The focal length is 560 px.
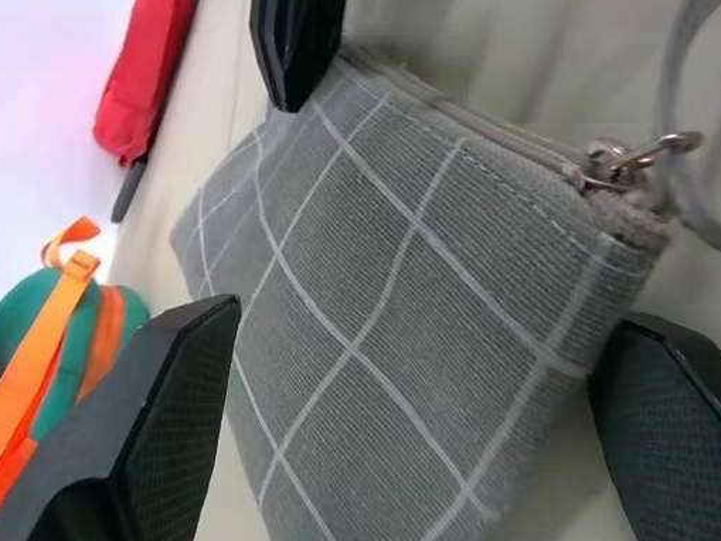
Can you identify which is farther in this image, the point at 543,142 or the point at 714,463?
the point at 543,142

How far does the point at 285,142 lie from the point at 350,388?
3.62 inches

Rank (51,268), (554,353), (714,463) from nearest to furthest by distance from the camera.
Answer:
(714,463) → (554,353) → (51,268)

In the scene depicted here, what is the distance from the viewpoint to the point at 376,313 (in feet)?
0.396

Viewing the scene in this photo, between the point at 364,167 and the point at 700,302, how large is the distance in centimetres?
7.7

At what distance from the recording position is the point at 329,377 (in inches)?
5.11

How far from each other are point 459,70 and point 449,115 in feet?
0.107

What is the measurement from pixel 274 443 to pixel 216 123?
10.80 inches

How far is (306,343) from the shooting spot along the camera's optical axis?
139mm

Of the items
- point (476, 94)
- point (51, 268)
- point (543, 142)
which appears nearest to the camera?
point (543, 142)

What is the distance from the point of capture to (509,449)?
0.090 meters

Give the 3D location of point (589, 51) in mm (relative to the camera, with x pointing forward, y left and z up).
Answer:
(108, -44, 42)

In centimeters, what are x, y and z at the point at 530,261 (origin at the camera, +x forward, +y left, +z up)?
(8.7, -2.6, 0.1)

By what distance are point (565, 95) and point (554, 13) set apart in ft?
0.075

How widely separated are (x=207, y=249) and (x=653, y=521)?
0.172 metres

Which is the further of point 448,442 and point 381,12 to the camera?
point 381,12

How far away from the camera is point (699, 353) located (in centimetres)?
7.1

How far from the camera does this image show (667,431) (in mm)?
71

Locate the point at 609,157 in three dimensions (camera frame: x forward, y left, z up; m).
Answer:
(0.086, -0.038, 0.017)

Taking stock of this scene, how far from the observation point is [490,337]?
93 mm

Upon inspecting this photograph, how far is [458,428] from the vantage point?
9.8 centimetres

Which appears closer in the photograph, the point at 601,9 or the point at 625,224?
the point at 625,224

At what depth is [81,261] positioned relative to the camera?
40.4 cm
